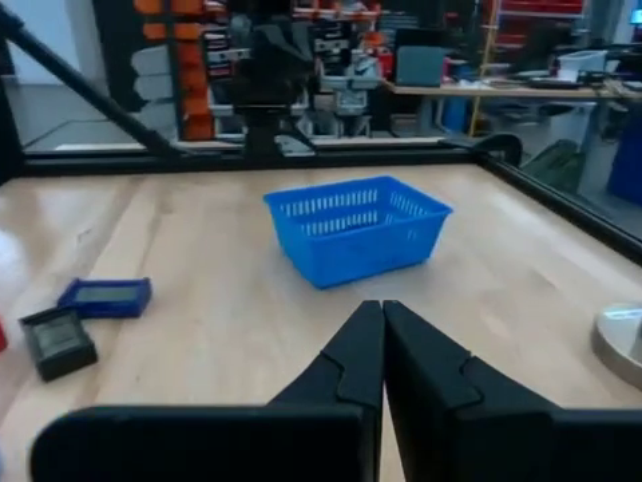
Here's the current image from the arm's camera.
Operator: depth check: the point at <475, 72> beyond the point at <384, 47>?
Robot: Yes.
Operator: What depth does the camera see the point at <510, 63> at?
Robot: Roughly 299 cm.
Operator: The point at <59, 313> — depth?
Robot: Roughly 32 cm.
Operator: Which of these is closer to the viewer: the point at <165, 394> or the point at <147, 52>?
Robot: The point at <165, 394>.
